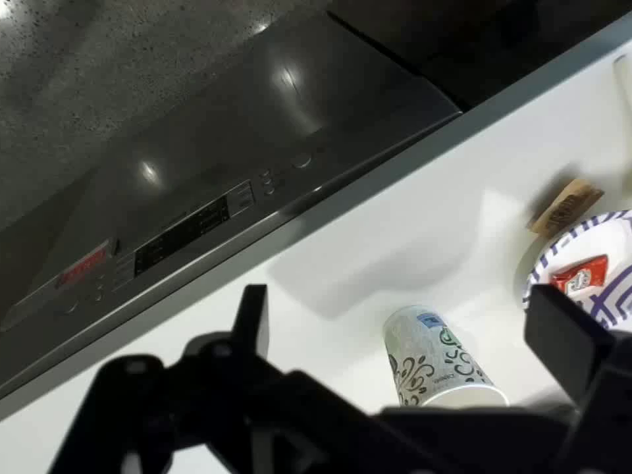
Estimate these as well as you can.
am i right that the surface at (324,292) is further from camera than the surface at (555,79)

Yes.

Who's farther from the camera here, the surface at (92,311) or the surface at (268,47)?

surface at (268,47)

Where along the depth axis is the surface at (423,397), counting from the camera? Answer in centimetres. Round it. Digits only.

39

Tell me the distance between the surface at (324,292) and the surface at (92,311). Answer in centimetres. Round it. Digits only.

24

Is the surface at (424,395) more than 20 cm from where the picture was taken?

Yes.

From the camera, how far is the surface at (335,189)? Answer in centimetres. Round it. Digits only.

44

